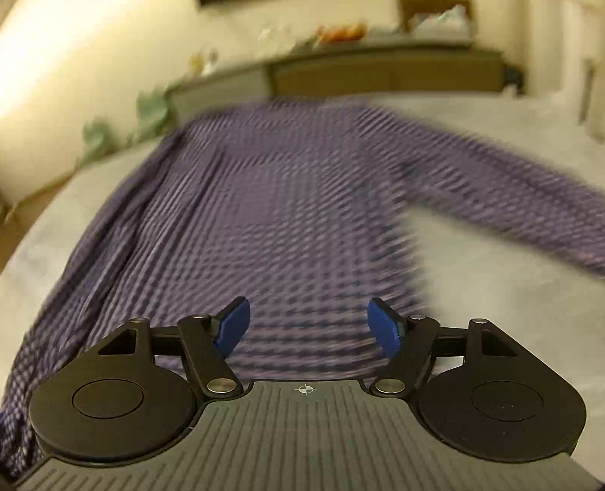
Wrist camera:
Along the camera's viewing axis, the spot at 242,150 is 362 millimeters out.
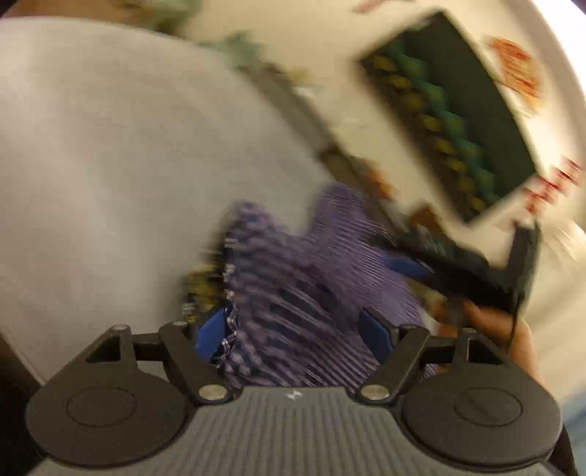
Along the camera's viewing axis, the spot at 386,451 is 44 millimeters out.
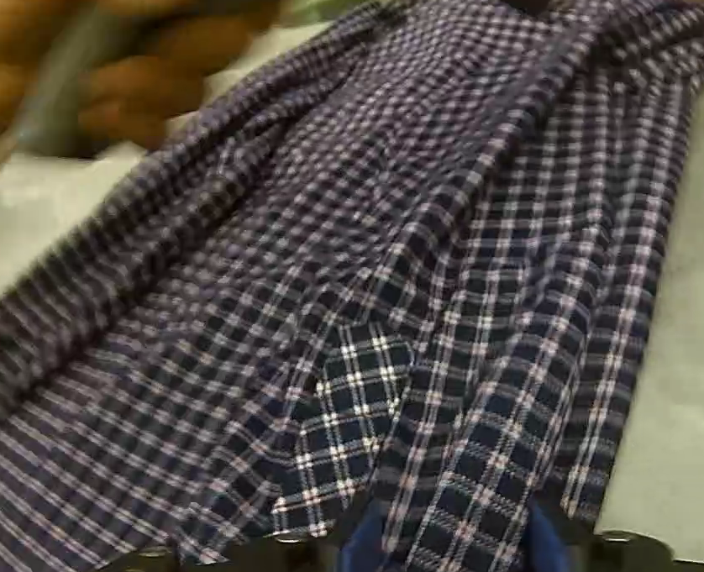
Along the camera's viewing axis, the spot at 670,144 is 263 millimeters out.
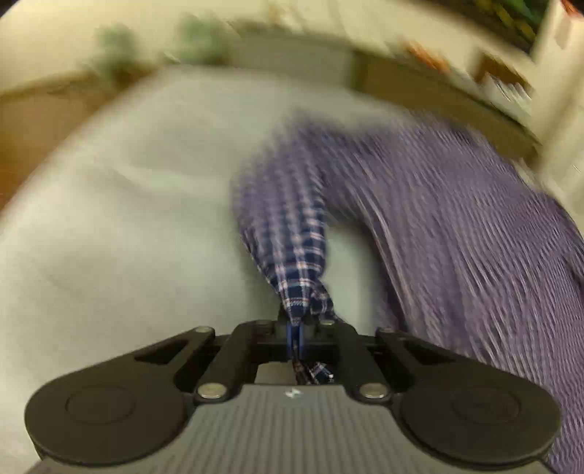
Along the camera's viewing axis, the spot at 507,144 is 1083 millimeters out.
